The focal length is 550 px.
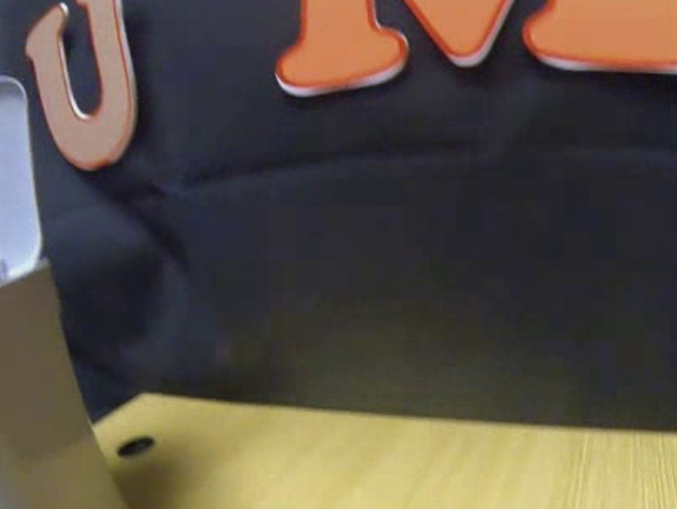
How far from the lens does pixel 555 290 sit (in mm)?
415

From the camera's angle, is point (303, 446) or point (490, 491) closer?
point (490, 491)

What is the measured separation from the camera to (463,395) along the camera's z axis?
1.635 ft

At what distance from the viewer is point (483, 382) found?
0.481 m

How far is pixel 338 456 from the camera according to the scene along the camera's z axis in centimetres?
48.4

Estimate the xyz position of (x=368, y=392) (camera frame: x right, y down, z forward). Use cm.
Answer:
(3.0, 16.5, 55.0)

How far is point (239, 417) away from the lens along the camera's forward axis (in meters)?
0.615

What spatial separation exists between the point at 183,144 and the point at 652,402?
1.778ft

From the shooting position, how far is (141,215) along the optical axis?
593 mm

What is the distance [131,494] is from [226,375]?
0.209m

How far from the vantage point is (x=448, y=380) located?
0.499m

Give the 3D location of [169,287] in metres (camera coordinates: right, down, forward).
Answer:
(-0.203, 0.033, 0.621)

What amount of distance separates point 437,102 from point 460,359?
0.265 meters

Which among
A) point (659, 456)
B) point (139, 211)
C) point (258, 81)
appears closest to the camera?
point (659, 456)

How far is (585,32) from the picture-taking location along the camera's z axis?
1.089 ft

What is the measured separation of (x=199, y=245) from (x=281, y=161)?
15.1cm

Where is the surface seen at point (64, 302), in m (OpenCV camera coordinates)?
(-0.369, 0.043, 0.650)

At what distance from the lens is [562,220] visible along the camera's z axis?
39.1cm

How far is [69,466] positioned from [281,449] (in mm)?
259

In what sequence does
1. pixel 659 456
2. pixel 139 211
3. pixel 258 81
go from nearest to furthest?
pixel 659 456 → pixel 258 81 → pixel 139 211

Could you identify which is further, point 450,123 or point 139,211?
point 139,211

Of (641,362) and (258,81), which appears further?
(258,81)

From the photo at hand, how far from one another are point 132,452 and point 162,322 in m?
0.181
